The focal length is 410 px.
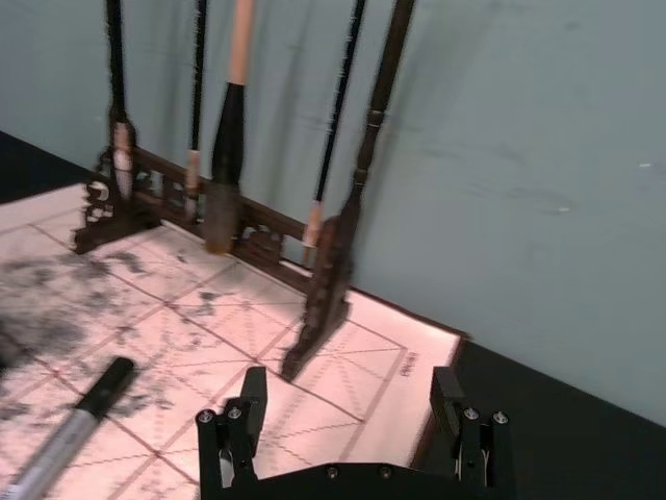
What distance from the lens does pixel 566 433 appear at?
34.9 cm

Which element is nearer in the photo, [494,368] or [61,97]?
[494,368]

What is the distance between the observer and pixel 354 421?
1.004 ft

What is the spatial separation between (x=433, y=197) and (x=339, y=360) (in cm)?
17.4

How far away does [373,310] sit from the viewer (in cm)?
41.8

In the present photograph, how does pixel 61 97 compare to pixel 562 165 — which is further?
pixel 61 97

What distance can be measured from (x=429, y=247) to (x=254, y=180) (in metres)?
0.202

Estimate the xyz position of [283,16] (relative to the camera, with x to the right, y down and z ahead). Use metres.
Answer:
(-0.047, -0.221, 0.381)

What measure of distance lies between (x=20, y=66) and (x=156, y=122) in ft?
0.665

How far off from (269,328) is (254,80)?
0.248 meters

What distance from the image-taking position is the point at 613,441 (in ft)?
1.163

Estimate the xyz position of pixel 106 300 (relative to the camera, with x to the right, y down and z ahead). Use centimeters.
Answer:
(-19.3, 4.2, 34.5)

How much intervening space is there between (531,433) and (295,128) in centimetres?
35.5

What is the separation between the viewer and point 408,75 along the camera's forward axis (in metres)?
0.358

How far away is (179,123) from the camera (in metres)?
0.471

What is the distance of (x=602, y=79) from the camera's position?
310mm

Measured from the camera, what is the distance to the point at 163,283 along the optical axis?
14.90 inches

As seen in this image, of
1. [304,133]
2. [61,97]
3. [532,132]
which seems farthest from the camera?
[61,97]

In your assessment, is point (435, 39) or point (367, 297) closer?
point (435, 39)

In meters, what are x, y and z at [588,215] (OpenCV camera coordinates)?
(0.217, -0.031, 0.345)

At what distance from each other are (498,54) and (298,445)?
0.338 metres

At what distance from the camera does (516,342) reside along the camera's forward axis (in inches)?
16.34

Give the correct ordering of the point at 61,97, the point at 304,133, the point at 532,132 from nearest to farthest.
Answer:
the point at 532,132 → the point at 304,133 → the point at 61,97
